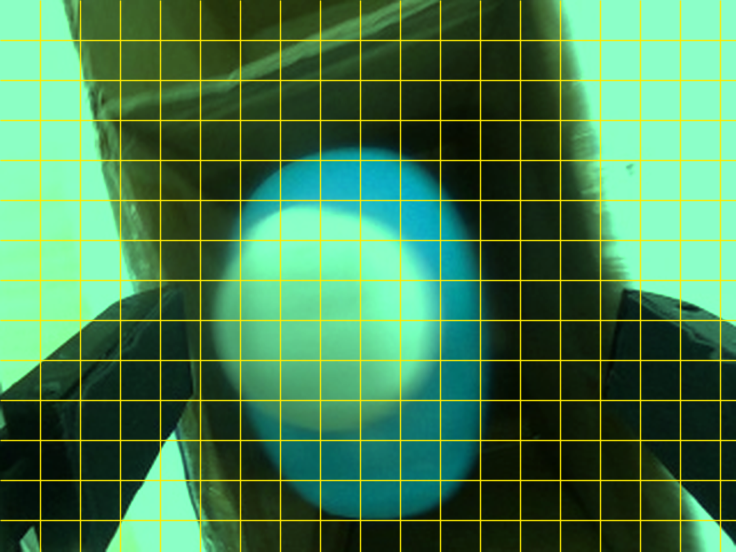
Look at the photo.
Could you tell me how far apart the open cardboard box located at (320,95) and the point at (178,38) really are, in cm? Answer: 7.2 centimetres.
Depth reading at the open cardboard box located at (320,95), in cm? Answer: 13.2 centimetres.
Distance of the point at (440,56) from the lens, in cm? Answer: 13.2 centimetres.
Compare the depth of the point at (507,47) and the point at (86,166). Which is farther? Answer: The point at (86,166).
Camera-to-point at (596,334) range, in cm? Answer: 10.8 centimetres.
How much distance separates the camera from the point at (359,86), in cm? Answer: 13.4 centimetres.
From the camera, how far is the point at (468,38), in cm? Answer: 12.5 centimetres.
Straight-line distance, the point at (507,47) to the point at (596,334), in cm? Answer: 7.2 centimetres.
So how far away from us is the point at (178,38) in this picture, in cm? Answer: 16.8 centimetres.
